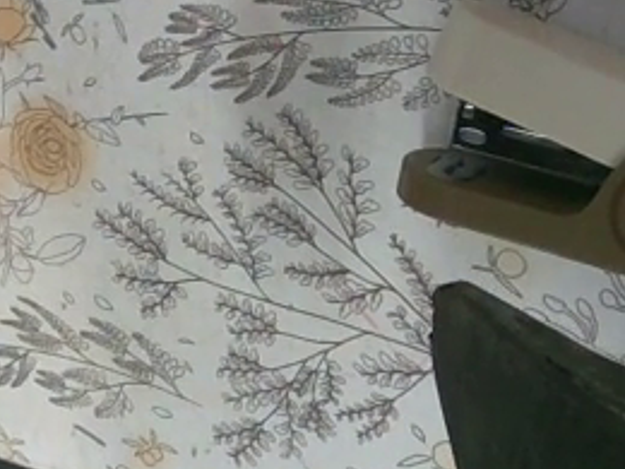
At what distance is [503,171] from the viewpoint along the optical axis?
0.193m

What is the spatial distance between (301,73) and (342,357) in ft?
0.242

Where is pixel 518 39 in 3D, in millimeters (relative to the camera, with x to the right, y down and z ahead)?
(38, -37, 180)

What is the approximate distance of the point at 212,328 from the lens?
0.262 metres

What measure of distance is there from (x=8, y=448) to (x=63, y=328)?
0.197 ft

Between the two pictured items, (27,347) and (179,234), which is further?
(27,347)

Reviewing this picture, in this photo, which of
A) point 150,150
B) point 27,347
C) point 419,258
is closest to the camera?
point 419,258

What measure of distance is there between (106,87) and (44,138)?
0.029 meters

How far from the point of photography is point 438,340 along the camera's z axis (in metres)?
0.149

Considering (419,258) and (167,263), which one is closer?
(419,258)

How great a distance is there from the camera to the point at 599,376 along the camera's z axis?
0.104 m

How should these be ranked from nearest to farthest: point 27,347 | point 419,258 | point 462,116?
point 462,116 < point 419,258 < point 27,347

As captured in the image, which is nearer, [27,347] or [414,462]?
[414,462]

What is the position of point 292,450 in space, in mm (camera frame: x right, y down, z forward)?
(-6, 59, 264)

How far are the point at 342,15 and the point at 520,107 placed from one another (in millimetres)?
53

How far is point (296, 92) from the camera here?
22.8 cm

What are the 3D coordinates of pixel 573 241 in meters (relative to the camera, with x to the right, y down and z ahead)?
(0.048, 0.001, 0.184)

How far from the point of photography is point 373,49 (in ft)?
0.709

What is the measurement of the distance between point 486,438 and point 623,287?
97mm

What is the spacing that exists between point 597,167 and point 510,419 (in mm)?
81

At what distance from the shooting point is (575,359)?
0.109 m

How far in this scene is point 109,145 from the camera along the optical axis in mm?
257

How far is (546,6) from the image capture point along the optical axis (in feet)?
0.650
